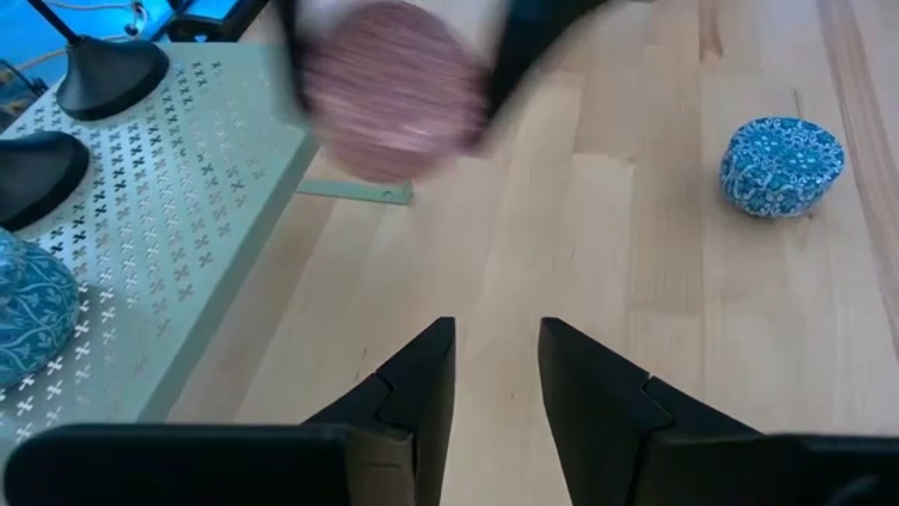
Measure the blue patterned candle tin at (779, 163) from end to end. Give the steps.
Physical span ~ 7.0 cm
Opposite edges: (744, 211), (810, 123)
Span in the image = sqrt((810 - 744)**2 + (211 - 123)**2) = 110 px
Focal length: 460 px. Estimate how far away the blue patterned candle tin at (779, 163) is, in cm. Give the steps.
Distance = focal length * physical span / span in the image = 460 * 7.0 / 110 = 29.3 cm
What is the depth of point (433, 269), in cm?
33.6
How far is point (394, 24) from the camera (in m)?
0.146
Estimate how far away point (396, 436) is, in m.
0.054
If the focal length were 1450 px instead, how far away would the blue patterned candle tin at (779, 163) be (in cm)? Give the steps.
Distance = focal length * physical span / span in the image = 1450 * 7.0 / 110 = 92.3 cm
